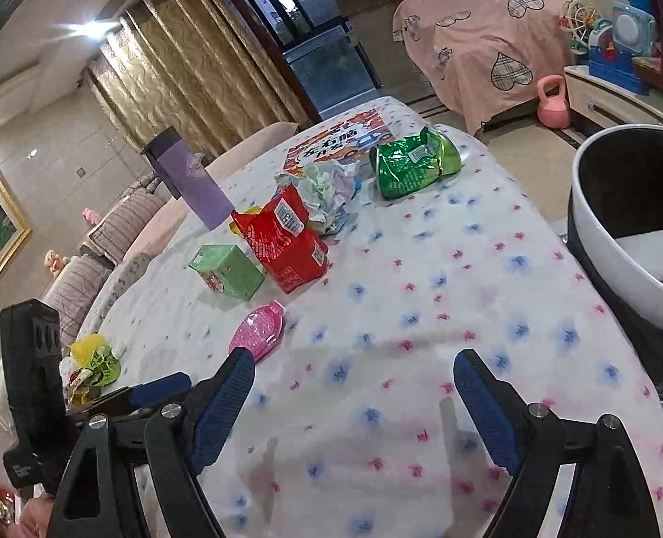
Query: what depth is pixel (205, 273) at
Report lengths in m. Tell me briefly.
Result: Close to 0.30 metres.
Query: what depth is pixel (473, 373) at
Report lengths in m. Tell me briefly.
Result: Close to 0.09 metres.
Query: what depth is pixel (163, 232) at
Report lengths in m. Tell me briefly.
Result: Close to 1.59 metres.
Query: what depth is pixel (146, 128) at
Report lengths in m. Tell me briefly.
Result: Close to 2.13 metres.
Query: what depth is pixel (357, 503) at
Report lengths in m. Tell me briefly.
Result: Close to 0.11 metres.
